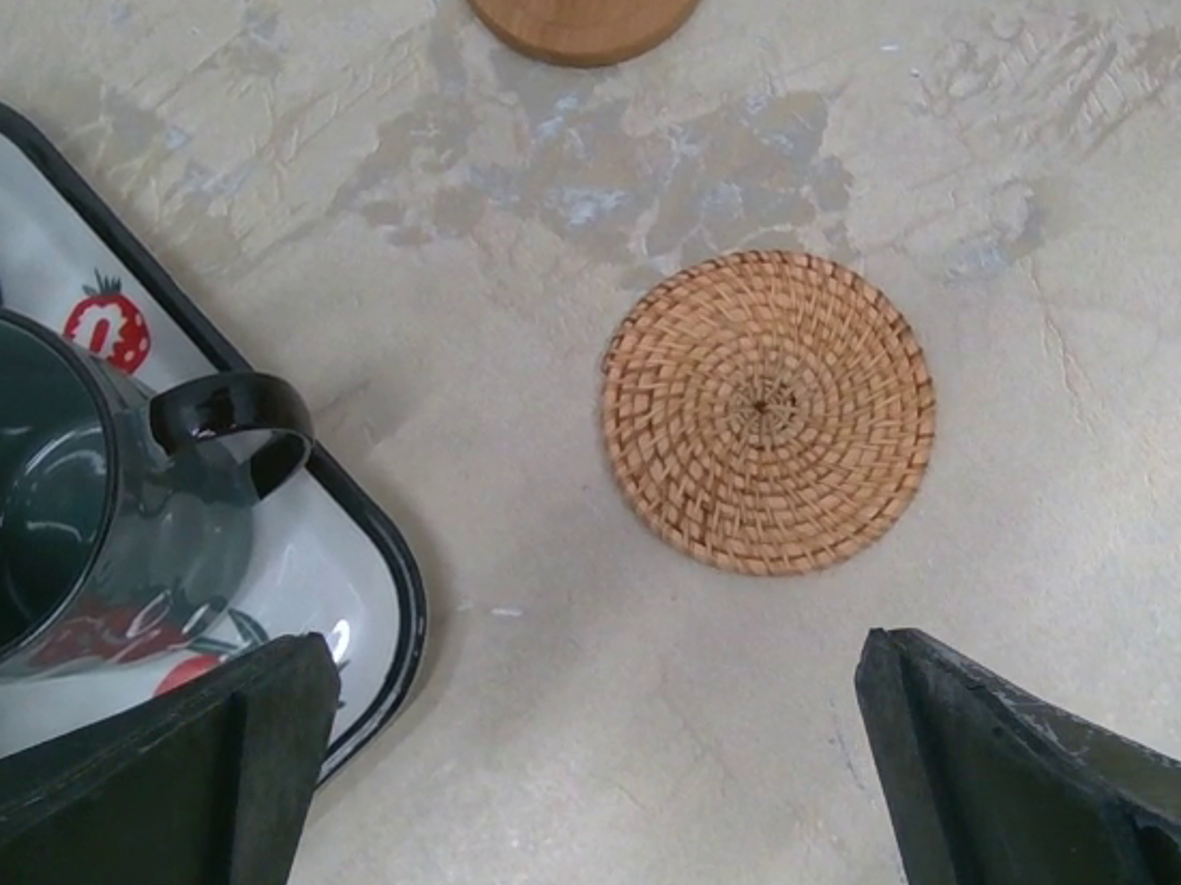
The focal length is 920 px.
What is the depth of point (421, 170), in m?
0.314
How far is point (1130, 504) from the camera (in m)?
0.295
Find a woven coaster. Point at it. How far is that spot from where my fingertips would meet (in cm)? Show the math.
Where the fingertips would meet: pixel (599, 654), depth ≈ 14.8 cm
Woven coaster: pixel (770, 401), depth ≈ 29.7 cm
Forward = object depth - fingertip depth = 29.7 - 14.8 = 14.9 cm
Right of the fingertips ≈ 4.7 cm
Down from the fingertips ≈ -5.6 cm
Total distance = sqrt(forward^2 + right^2 + down^2) = sqrt(14.9^2 + 4.7^2 + (-5.6)^2) = 16.6 cm
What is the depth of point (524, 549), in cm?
29.4
